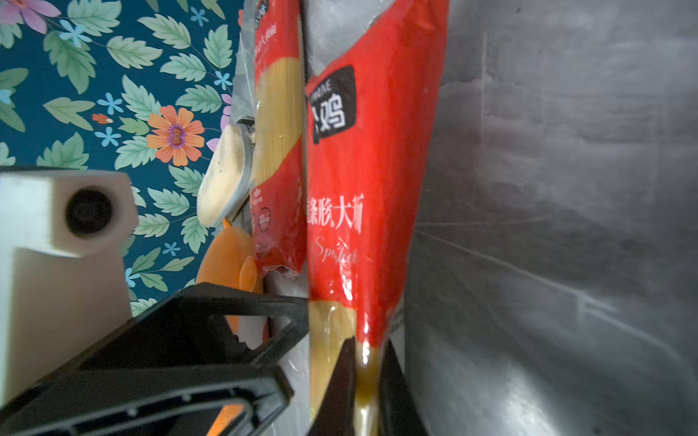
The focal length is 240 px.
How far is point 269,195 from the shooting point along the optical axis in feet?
0.70

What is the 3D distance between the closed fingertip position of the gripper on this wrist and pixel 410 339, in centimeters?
5.2

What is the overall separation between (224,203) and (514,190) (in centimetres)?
33.1

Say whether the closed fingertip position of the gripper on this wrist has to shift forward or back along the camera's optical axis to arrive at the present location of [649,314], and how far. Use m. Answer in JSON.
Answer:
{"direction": "back", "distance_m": 0.020}

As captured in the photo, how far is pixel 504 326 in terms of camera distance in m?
0.10

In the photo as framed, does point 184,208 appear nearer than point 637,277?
No

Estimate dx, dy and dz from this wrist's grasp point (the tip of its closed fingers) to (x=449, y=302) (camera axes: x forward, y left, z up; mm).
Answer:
(27, -43, 8)

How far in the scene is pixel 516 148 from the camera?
104mm

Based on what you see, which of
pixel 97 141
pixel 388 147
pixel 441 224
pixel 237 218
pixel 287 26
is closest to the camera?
pixel 388 147

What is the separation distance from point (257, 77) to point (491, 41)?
233 millimetres

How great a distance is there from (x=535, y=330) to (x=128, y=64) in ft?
2.08

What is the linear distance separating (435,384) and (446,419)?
0.045ft

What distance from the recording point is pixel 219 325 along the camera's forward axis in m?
0.14

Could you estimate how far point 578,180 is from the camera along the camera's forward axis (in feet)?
0.29

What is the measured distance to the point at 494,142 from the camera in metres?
0.11

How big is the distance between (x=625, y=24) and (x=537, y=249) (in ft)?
0.26

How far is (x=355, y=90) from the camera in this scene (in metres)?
0.09

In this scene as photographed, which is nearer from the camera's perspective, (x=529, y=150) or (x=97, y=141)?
(x=529, y=150)

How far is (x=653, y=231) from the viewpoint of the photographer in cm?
7.5

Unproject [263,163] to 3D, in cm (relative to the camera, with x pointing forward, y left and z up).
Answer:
(22.7, 9.5, 4.1)

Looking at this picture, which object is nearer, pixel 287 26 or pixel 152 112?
pixel 287 26

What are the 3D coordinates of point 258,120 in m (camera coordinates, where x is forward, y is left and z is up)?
(0.247, 0.108, 0.085)

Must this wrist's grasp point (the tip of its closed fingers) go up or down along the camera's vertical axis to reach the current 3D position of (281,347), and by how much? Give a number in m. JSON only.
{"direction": "down", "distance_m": 0.023}

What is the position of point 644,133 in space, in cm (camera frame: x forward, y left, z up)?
(7.8, -8.9, 2.3)

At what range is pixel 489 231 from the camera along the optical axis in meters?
0.11

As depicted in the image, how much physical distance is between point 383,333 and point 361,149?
0.06 meters

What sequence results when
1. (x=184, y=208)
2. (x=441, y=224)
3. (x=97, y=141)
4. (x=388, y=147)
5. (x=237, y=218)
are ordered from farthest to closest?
(x=184, y=208)
(x=97, y=141)
(x=237, y=218)
(x=441, y=224)
(x=388, y=147)
